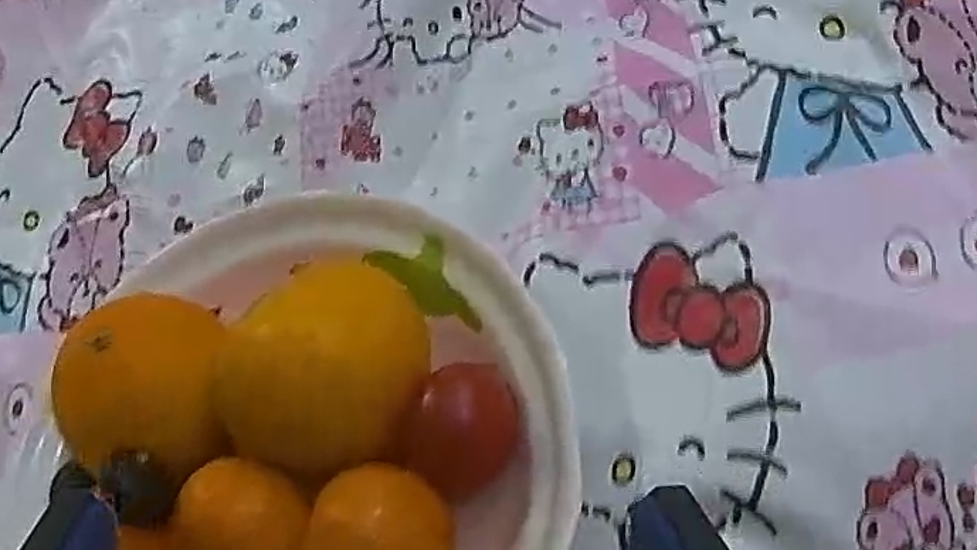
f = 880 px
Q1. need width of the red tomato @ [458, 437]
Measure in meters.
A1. around 0.028 m

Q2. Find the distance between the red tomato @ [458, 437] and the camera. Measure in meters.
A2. around 0.215 m

